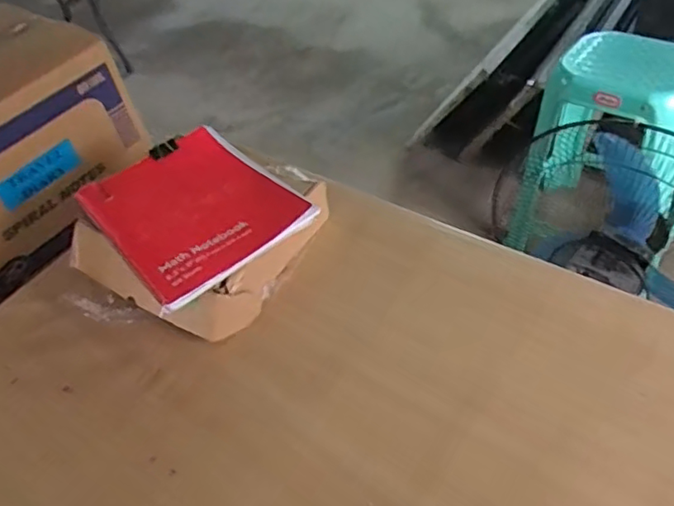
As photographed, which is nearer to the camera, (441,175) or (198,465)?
(198,465)

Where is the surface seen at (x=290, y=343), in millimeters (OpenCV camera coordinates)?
(-55, 106, 699)

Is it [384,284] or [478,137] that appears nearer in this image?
[384,284]

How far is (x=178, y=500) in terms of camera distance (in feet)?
1.988

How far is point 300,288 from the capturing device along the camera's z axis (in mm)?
760

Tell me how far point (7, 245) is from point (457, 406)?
803 mm

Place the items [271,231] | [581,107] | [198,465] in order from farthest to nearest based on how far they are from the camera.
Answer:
[581,107]
[271,231]
[198,465]

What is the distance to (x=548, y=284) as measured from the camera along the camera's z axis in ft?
2.348

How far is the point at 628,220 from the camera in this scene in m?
0.900

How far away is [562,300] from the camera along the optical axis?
698 mm

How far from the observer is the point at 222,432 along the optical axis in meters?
0.636

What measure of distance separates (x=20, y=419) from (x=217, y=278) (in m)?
0.293

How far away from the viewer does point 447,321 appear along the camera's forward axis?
0.716m

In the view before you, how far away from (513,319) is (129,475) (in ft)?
1.530

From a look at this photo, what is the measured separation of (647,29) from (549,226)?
25.68 inches

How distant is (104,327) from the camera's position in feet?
2.536

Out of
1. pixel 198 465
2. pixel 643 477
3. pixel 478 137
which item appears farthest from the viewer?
pixel 478 137

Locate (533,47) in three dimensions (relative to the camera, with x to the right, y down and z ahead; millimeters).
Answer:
(785, -821, 2379)

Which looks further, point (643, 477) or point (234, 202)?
point (234, 202)

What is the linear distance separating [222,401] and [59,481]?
0.197 m

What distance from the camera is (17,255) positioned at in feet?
3.387

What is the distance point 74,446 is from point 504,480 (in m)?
0.470

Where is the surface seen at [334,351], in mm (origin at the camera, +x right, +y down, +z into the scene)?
(-2, 113, 682)
